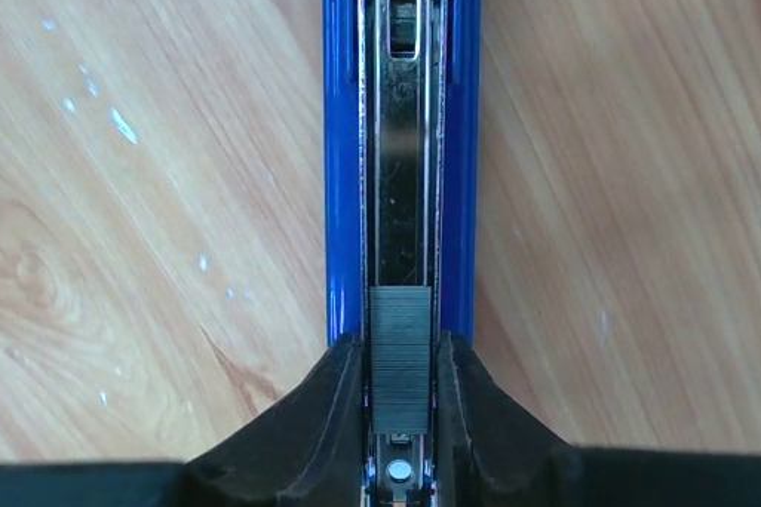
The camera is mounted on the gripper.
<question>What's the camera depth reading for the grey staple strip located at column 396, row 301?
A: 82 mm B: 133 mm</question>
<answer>B: 133 mm</answer>
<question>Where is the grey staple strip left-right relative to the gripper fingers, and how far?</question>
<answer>6 mm right</answer>
